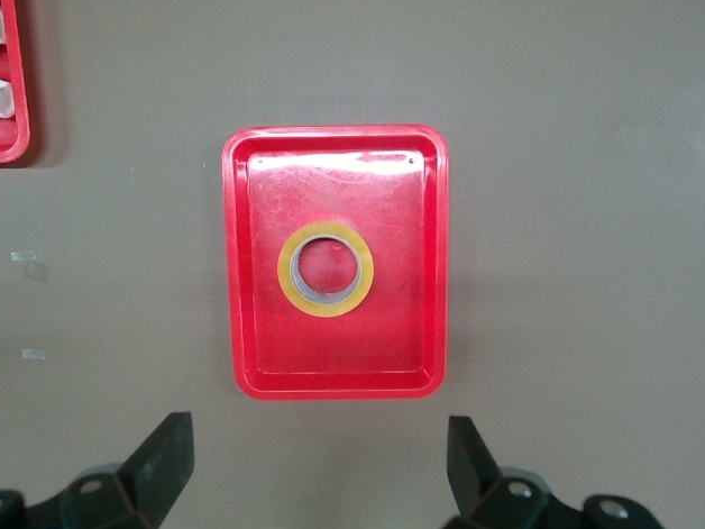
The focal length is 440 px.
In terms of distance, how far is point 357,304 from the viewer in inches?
21.85

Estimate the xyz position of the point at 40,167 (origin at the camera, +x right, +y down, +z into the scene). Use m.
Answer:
(-0.387, -0.120, 0.536)

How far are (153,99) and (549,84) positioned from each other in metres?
0.478

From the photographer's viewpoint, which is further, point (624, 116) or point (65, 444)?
point (65, 444)

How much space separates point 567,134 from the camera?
0.526 m

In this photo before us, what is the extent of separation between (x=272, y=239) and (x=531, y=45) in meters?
0.389

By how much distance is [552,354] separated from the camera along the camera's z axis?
563 mm

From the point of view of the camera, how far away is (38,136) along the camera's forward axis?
531mm

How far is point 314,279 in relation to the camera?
551 millimetres

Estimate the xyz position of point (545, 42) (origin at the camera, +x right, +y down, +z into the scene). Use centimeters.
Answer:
(22.8, -26.3, 51.2)

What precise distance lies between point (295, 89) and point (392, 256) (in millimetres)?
234

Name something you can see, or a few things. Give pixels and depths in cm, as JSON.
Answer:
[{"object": "tape", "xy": [285, 270], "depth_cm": 50.1}, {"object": "tray", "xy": [329, 346], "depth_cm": 56.2}]

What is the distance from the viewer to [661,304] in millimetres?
553

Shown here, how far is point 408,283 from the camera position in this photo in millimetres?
551

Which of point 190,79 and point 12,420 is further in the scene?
point 12,420

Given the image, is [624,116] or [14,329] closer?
[624,116]

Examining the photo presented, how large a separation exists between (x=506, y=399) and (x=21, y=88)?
70.2 centimetres

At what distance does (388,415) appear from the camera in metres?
0.575
